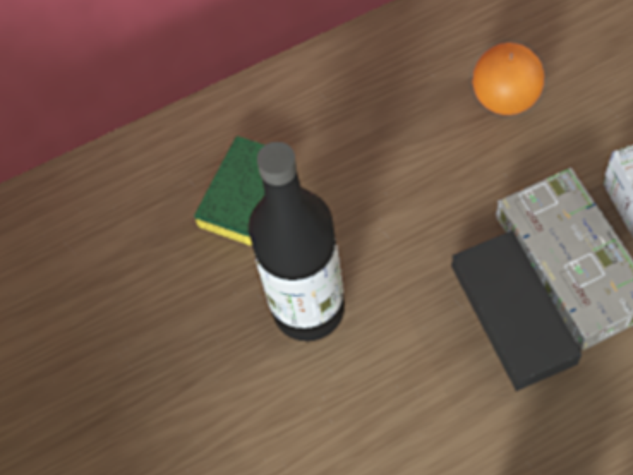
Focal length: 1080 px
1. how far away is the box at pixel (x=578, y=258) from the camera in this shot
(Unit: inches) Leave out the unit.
42.7
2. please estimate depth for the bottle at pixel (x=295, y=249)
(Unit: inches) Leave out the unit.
36.8
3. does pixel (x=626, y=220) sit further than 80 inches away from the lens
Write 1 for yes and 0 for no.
0
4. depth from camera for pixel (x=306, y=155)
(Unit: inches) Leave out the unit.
47.7
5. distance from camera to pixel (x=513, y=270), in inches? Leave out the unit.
43.0
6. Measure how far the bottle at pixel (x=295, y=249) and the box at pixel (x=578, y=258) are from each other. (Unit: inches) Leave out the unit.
12.7
